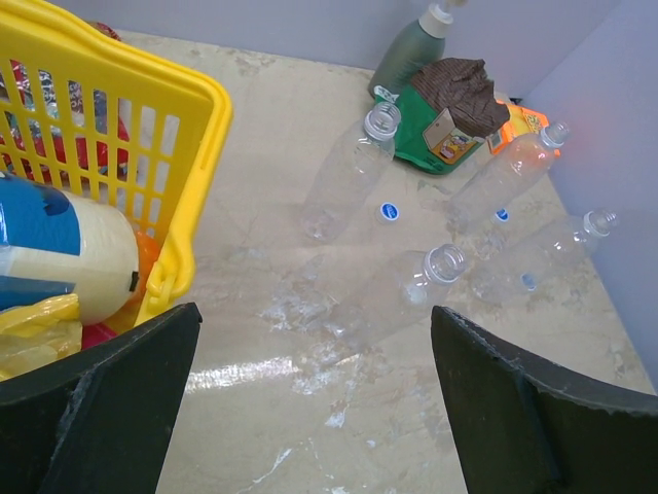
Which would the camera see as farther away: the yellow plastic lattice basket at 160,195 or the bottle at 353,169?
The bottle.
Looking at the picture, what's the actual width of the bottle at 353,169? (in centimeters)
It's about 5.8 cm across.
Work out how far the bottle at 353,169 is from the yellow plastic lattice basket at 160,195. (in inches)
About 7.1 in.
